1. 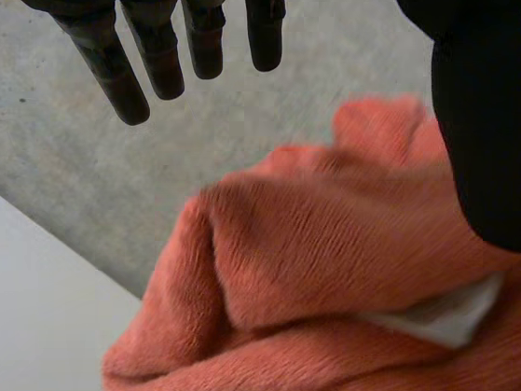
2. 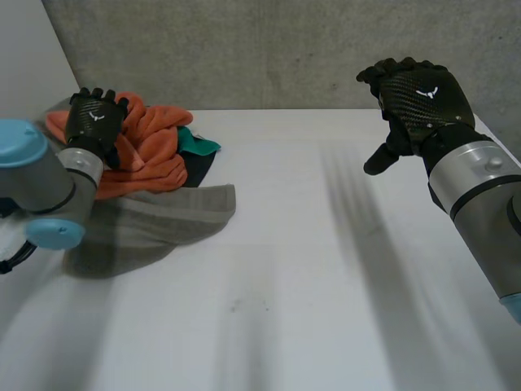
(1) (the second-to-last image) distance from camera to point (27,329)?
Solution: The camera is 41.0 centimetres from point (27,329).
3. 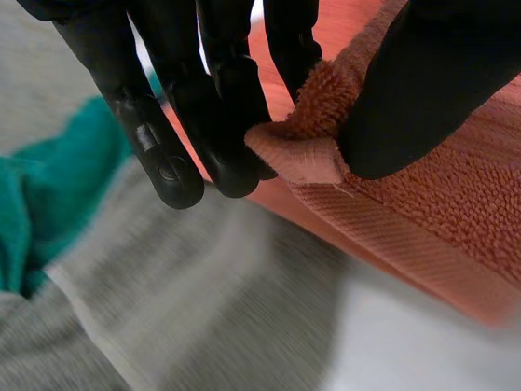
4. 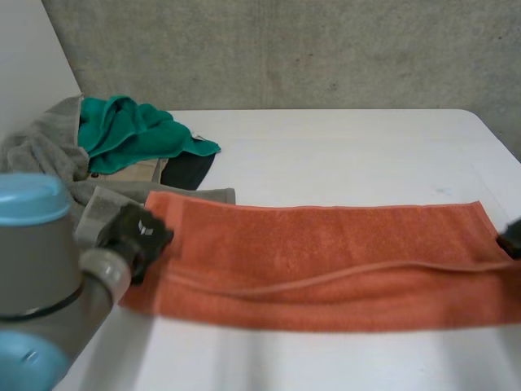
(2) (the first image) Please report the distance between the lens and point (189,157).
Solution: Looks like 52.9 centimetres.
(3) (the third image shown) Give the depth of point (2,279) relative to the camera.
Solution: Looks like 31.4 centimetres.
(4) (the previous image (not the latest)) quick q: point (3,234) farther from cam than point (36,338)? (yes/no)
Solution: Yes.
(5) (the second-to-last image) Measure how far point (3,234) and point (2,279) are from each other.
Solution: It's about 4.2 centimetres.
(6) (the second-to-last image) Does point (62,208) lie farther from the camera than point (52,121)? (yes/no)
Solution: No.
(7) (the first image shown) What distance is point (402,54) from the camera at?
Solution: Somewhere near 52.7 centimetres.
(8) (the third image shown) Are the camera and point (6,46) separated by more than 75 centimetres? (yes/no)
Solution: No.
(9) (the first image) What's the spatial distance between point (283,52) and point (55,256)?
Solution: Straight line: 42.2 centimetres.
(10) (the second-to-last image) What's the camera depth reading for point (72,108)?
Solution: Close to 64.6 centimetres.
